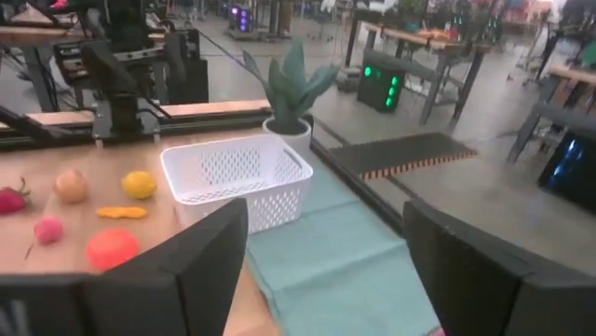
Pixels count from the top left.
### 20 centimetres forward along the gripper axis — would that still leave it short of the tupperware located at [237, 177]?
Yes.

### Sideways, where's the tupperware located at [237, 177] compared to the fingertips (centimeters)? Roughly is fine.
12 left

